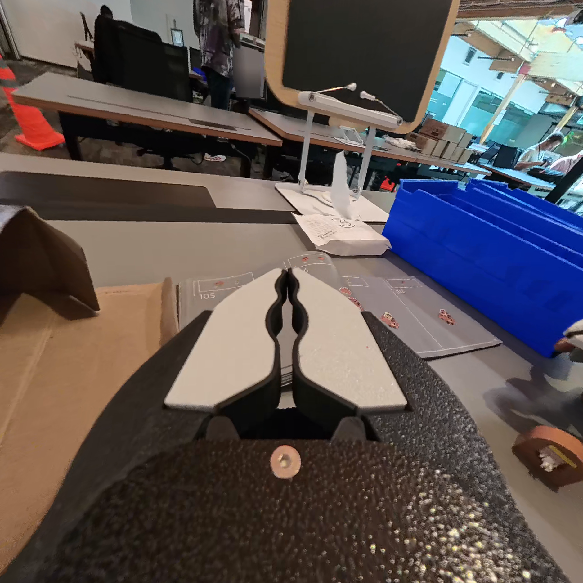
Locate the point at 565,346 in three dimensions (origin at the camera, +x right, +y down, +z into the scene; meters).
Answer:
(0.265, 0.053, 0.244)

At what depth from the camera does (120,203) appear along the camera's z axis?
33.1 centimetres

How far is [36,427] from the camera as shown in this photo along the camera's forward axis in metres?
0.135

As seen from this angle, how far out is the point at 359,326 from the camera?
8.8 centimetres

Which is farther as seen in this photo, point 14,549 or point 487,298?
point 487,298

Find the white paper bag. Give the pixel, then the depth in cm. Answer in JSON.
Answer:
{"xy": [339, 232], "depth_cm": 36.4}

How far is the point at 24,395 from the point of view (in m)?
0.145

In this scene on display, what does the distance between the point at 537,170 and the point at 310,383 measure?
5.415 meters

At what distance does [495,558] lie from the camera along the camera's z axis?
0.038m

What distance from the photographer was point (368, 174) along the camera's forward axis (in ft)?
7.385

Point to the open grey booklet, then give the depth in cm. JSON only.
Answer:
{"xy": [426, 319], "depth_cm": 29.7}

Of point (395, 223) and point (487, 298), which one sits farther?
point (395, 223)

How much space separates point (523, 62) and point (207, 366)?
8095 millimetres

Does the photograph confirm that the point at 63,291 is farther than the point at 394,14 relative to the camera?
No

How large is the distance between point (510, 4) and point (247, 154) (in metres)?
6.589

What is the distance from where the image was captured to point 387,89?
461mm

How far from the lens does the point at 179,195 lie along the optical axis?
0.391m

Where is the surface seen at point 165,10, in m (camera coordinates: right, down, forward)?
(-2.502, -5.571, 4.942)

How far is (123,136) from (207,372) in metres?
1.712
